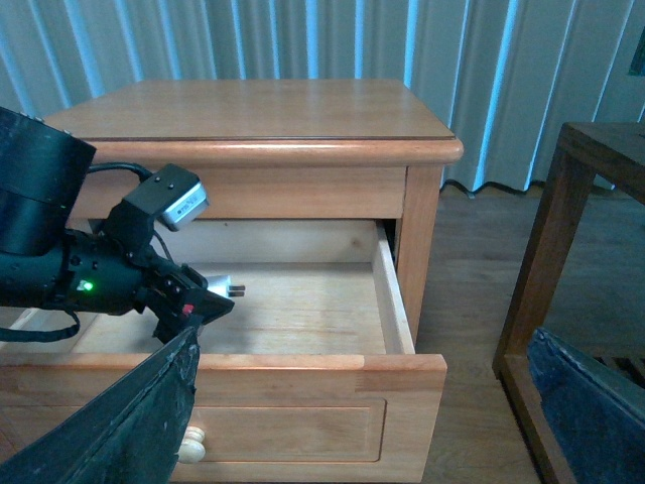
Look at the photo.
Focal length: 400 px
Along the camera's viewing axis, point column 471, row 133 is 147.2cm out.
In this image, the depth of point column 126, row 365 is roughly 27.4cm.
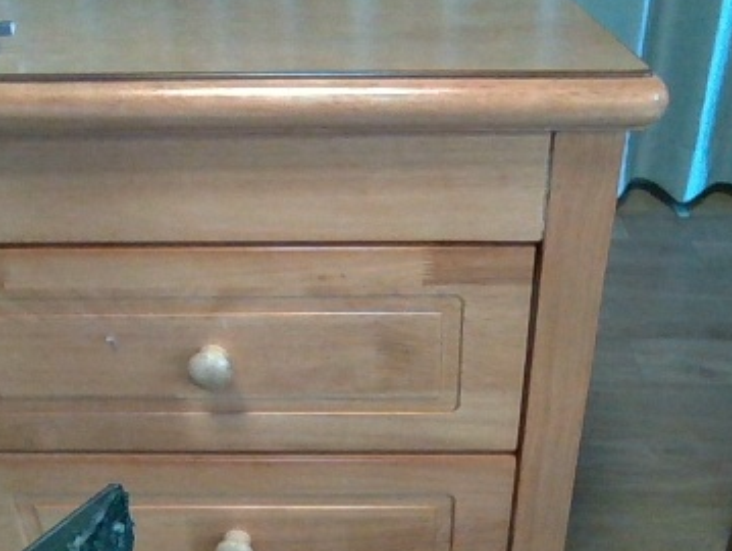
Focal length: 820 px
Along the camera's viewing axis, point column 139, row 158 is 42.7cm out.
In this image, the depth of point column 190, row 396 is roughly 49.7cm.
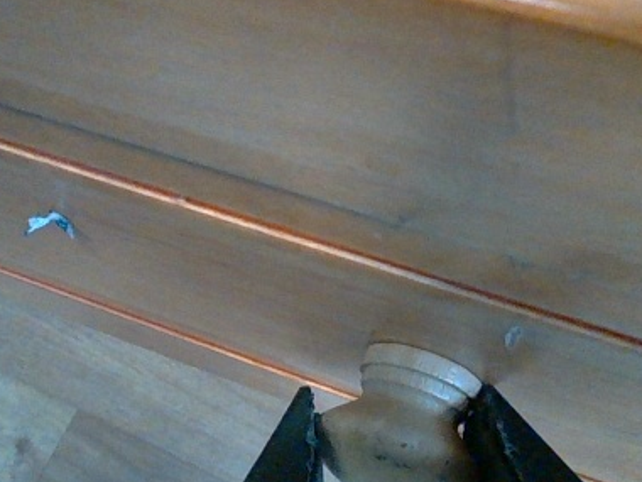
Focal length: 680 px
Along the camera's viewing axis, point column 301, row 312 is 9.7cm out.
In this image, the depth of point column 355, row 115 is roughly 6.2cm.
